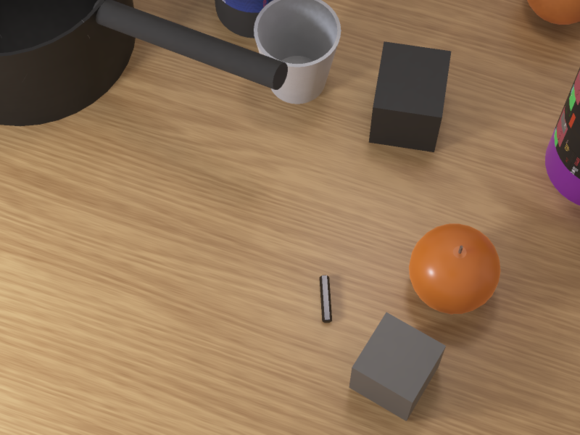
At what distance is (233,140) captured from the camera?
100.9cm

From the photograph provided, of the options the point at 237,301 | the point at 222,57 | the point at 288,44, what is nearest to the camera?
the point at 222,57

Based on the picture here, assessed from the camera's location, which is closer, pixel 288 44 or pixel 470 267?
pixel 470 267

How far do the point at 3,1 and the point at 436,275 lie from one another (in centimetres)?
48.2

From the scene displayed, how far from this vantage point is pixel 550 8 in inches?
40.11

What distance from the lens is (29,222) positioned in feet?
3.205

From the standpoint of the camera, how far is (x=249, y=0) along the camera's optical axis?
100.2 cm

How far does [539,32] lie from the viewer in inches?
41.53

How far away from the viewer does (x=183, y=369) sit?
0.922 m

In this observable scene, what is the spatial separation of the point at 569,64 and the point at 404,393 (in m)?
0.363

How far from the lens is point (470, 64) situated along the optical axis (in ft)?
3.415

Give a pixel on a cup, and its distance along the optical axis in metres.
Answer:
[299, 43], 1.028 metres

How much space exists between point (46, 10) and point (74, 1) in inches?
1.07

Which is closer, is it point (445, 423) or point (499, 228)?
point (445, 423)

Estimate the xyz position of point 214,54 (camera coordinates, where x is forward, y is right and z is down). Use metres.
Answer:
(0.889, -0.058, -0.125)

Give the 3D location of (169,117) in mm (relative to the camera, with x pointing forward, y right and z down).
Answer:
(1019, -106, -88)

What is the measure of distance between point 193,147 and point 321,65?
0.136m

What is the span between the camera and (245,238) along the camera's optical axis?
3.182 feet

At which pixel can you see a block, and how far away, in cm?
(409, 96), 95.8 cm
